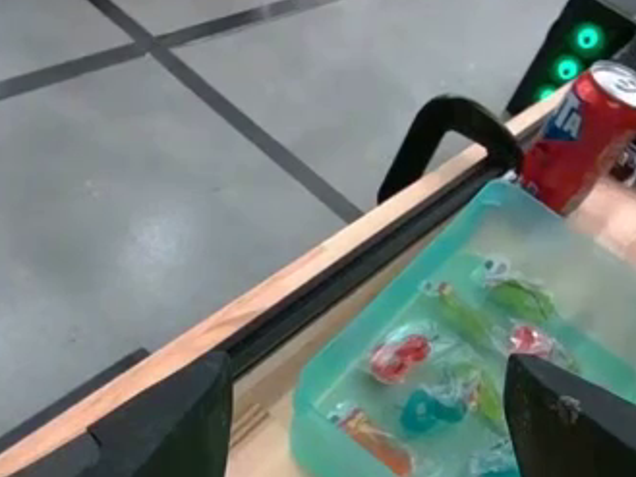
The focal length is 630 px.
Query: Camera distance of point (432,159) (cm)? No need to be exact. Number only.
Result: 62
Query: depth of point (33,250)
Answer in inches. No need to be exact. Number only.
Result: 56
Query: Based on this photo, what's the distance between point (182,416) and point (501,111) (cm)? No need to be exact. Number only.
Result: 243
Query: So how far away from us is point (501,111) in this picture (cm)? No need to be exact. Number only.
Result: 235
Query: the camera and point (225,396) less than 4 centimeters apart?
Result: Nope
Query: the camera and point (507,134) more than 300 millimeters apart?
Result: Yep
